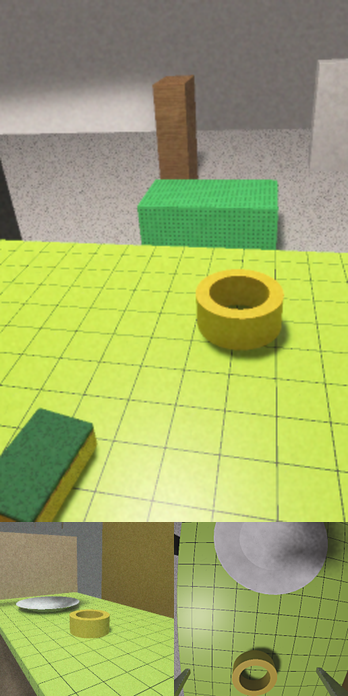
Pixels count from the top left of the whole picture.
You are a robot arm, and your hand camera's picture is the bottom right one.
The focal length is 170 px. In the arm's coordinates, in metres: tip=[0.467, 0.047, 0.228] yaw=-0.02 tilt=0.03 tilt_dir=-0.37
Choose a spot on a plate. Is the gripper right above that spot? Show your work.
Plate: at (270, 543)
Where the gripper would land: (246, 602)
Error right in the image ≈ 0.054 m
Error up in the image ≈ 0.136 m
Image right, in the arm's axes = (cos(yaw), sin(yaw)) = (cos(-0.02), sin(-0.02)) = (1.000, -0.020)
Image up, in the arm's axes = (-sin(yaw), cos(yaw)) = (0.020, 1.000)
Move = error right · image right + error up · image up = 0.054 · (1.000, -0.020) + 0.136 · (0.020, 1.000) = (0.057, 0.135) m
New position = tip + move = (0.467, 0.047) + (0.057, 0.135) = (0.524, 0.182) m
Distance to move = √(0.057² + 0.135²) = 0.147 m
Lined up (within 0.02 m)? 0.147 ≥ 0.02, so no
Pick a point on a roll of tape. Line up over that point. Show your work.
Roll of tape: at (258, 684)
Where the gripper would land: (246, 602)
Error right in the image ≈ 0.028 m
Error up in the image ≈ -0.212 m
Image right, in the arm's axes = (cos(yaw), sin(yaw)) = (cos(-0.02), sin(-0.02)) = (1.000, -0.020)
Image up, in the arm's axes = (-sin(yaw), cos(yaw)) = (0.020, 1.000)
Move = error right · image right + error up · image up = 0.028 · (1.000, -0.020) + (-0.212) · (0.020, 1.000) = (0.024, -0.213) m
New position = tip + move = (0.467, 0.047) + (0.024, -0.213) = (0.491, -0.166) m
Distance to move = √(0.024² + (-0.213)²) = 0.214 m
Lined up before the move (within 0.02 m)? 0.214 ≥ 0.02, so no
